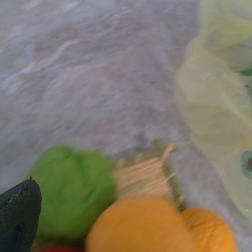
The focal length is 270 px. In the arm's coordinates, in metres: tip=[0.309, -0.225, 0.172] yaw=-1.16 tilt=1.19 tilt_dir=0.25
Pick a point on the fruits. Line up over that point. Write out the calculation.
Fruits: at (143, 232)
Where the gripper would land: (122, 235)
Error right in the image ≈ 0.012 m
Error up in the image ≈ 0.002 m
Image right, in the arm's axes = (cos(yaw), sin(yaw)) = (cos(-1.16), sin(-1.16)) = (0.399, -0.917)
Image up, in the arm's axes = (-sin(yaw), cos(yaw)) = (0.917, 0.399)
Move = error right * image right + error up * image up = 0.012 * (0.399, -0.917) + 0.002 * (0.917, 0.399) = (0.007, -0.010) m
Goal = tip + move = (0.309, -0.225) + (0.007, -0.010) = (0.316, -0.235) m
Length of the move = sqrt(0.007^2 + (-0.010)^2) = 0.012 m
Lined up already (within 0.02 m)? 0.012 < 0.02, so yes
